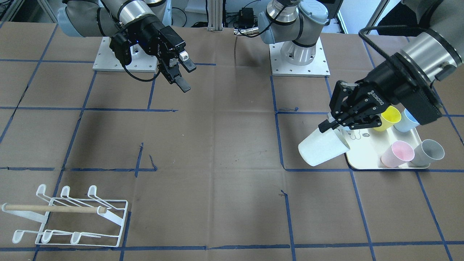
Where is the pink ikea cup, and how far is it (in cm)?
(400, 152), 87.4 cm
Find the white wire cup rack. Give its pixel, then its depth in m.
(107, 228), 0.745 m
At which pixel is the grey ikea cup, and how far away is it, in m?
(429, 151), 0.881 m
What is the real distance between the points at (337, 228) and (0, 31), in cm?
160.9
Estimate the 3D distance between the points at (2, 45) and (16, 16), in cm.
173.9
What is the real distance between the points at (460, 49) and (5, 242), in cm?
110.3
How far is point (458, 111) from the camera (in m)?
1.035
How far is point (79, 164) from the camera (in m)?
0.838
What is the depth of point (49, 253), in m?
0.710
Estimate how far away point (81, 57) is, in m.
1.086
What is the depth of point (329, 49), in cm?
117.1
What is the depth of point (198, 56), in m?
1.114
